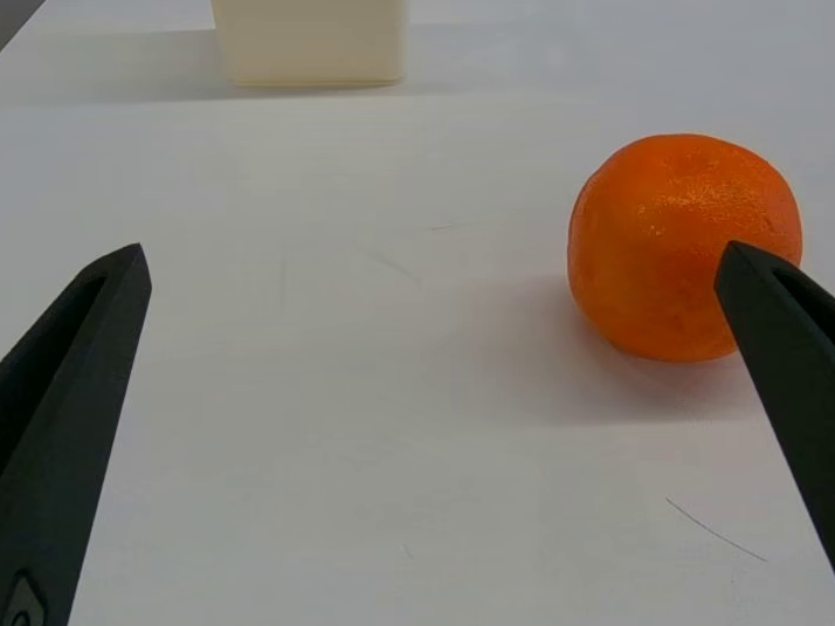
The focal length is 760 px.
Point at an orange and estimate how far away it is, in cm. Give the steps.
Location: (682, 245)
Edge pixels: (604, 339), (748, 150)
Size in pixels = √((748 − 604)² + (339 − 150)²) = 238 px
Real size ≈ 7.6 cm
Depth = focal length × real size / size in pixels = 760 × 7.6 / 238 = 24.3 cm
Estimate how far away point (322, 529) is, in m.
0.225
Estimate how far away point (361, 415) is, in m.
0.257
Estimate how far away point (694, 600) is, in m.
0.205
